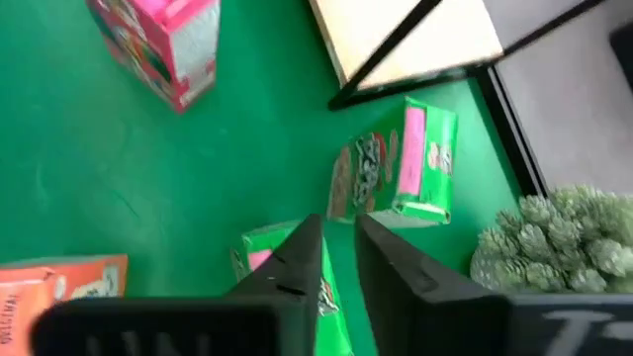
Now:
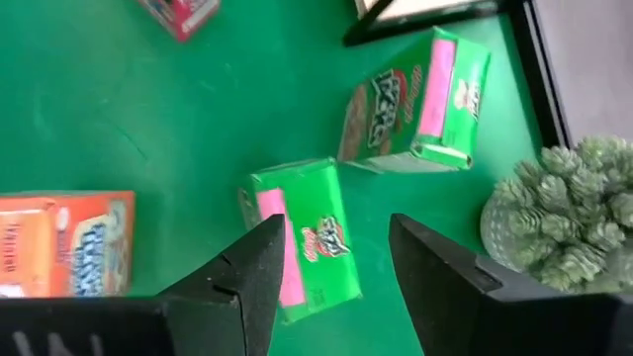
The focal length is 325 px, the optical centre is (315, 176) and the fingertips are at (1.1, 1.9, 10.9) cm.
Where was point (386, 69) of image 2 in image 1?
[367, 132]
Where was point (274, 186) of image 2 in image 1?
[264, 246]
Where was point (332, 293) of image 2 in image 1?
[325, 350]
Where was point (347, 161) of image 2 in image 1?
[336, 218]
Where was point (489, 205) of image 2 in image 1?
[476, 255]
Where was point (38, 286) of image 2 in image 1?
out of view
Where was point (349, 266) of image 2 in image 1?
[339, 324]
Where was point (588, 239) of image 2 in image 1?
[572, 286]
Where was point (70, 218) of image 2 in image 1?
[67, 285]
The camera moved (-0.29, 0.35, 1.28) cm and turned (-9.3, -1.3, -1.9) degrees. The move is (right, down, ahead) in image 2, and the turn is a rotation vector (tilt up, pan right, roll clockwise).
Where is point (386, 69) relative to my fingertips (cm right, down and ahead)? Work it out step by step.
Same point in image 1: (367, 132)
Lens distortion: small
Without the rotation = (367, 132) rotated by (9.3, 1.3, 1.9) degrees = (379, 78)
Parallax in y = 78 - 69 = 9 px, too small to triangulate
Depth ≈ 23.1 cm
Right of the camera = (x - centre x) * depth / focal length = (386 - 315) * 23.1 / 325 = 5.0 cm
Down from the camera = (y - centre y) * depth / focal length = (69 - 176) * 23.1 / 325 = -7.6 cm
Offset = (right, down, depth) - fingertips = (5.0, -7.6, 23.1) - (1.1, 1.9, 10.9) = (3.9, -9.5, 12.2) cm
Would closing now pinch that exact spot? no
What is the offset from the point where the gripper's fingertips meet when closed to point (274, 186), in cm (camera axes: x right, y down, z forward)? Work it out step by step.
Same point in image 1: (264, 246)
Lens distortion: small
Without the rotation = (264, 246) rotated by (9.3, 1.3, 1.9) degrees = (271, 191)
Parallax in y = 191 - 186 = 5 px, too small to triangulate
Depth ≈ 13.9 cm
Right of the camera = (x - centre x) * depth / focal length = (274 - 315) * 13.9 / 325 = -1.8 cm
Down from the camera = (y - centre y) * depth / focal length = (186 - 176) * 13.9 / 325 = 0.4 cm
Offset = (right, down, depth) - fingertips = (-1.8, 0.4, 13.9) - (1.1, 1.9, 10.9) = (-2.9, -1.5, 3.0) cm
Would closing now pinch that exact spot? no
